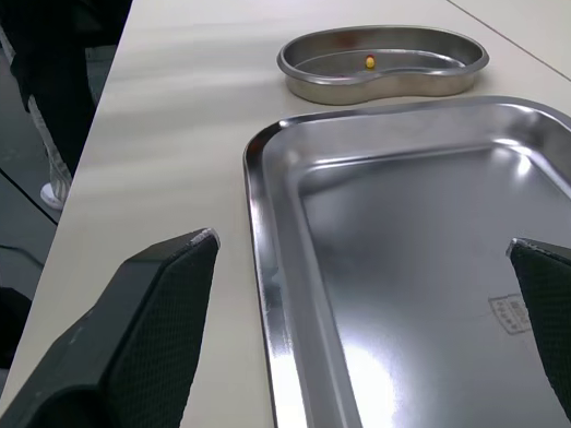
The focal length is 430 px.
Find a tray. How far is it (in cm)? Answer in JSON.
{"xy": [346, 78], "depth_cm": 32.0}
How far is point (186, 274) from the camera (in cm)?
8.0
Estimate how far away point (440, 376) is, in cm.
16.7
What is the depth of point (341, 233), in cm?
22.7
